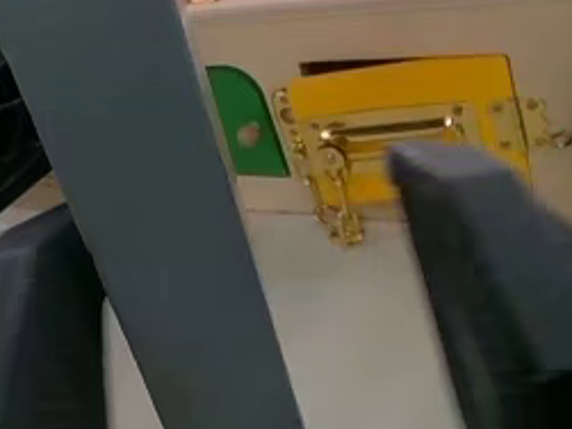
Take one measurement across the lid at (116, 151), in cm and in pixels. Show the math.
True size ≈ 1.6 cm
Opposite edges: (56, 169), (216, 123)
Size in pixels = √((216 − 56)² + (169 − 123)²) = 166 px
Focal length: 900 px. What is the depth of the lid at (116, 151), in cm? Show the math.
Distance from the camera = focal length × true size / size in pixels = 900 × 1.6 / 166 = 8.7 cm
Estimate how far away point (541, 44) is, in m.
0.37
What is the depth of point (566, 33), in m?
0.36
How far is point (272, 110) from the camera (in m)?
0.45
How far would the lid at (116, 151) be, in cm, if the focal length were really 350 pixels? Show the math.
Distance from the camera = focal length × true size / size in pixels = 350 × 1.6 / 166 = 3.4 cm
